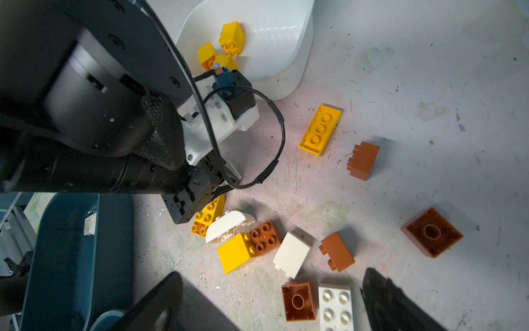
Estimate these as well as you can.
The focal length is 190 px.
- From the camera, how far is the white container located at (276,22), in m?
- I'd estimate 0.334 m.
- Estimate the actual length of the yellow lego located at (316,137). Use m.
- Estimated 0.067 m.
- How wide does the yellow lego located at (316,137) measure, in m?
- Maybe 0.033 m.
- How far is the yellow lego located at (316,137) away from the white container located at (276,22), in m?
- About 0.228 m, straight-line.
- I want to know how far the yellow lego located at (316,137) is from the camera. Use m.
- 0.253 m, roughly.
